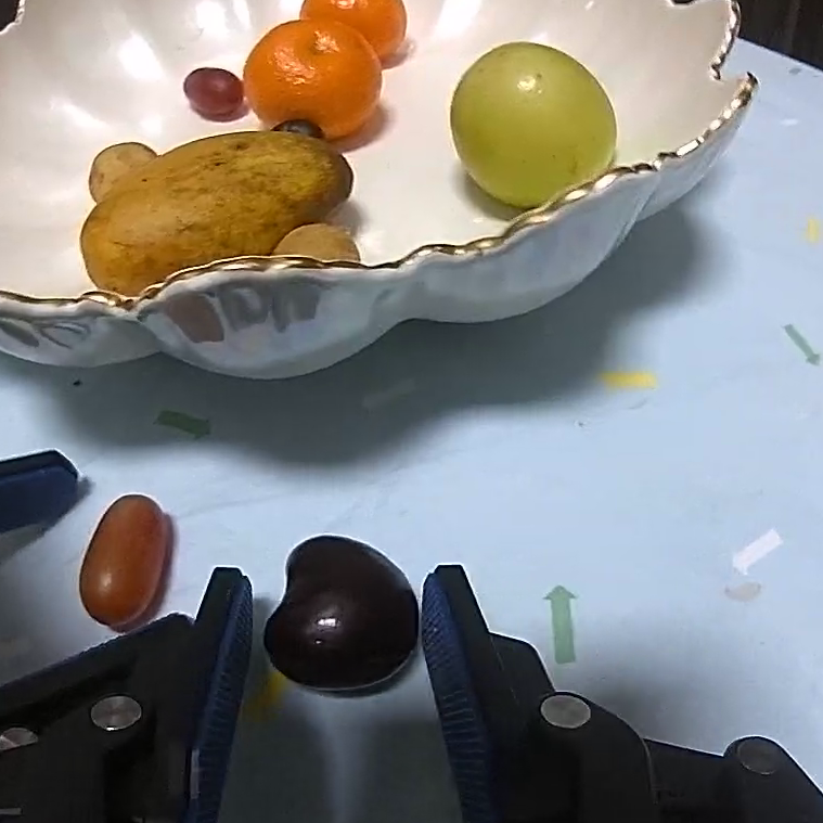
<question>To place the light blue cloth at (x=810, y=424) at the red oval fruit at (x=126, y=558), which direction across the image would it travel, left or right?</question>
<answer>left</answer>
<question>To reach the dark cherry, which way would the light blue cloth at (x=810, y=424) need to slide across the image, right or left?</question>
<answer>left</answer>
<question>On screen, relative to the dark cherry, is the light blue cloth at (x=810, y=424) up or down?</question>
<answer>up</answer>
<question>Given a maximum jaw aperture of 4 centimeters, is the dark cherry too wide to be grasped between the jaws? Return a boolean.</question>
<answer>False</answer>
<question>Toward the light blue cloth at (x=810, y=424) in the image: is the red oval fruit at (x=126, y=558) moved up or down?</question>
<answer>up</answer>
